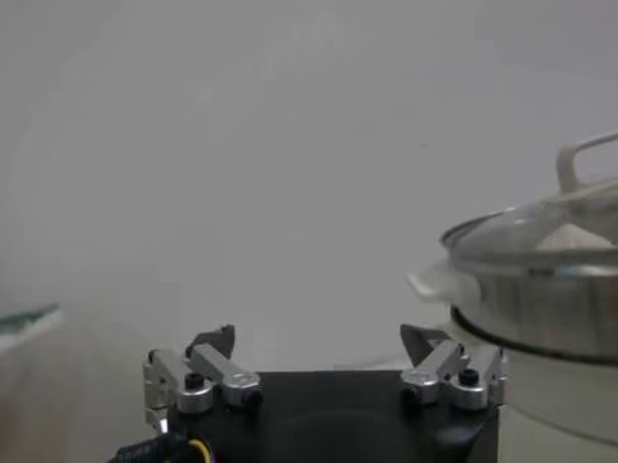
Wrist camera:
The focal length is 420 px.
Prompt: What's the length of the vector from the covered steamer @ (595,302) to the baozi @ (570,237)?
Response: 19.7 cm

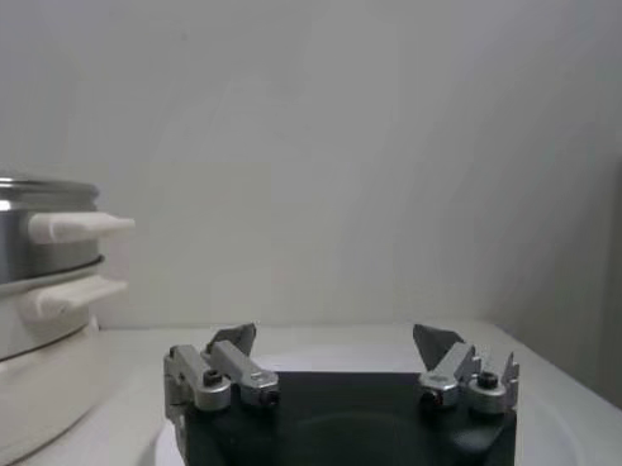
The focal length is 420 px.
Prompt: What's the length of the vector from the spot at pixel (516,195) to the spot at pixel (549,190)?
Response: 5.5 cm

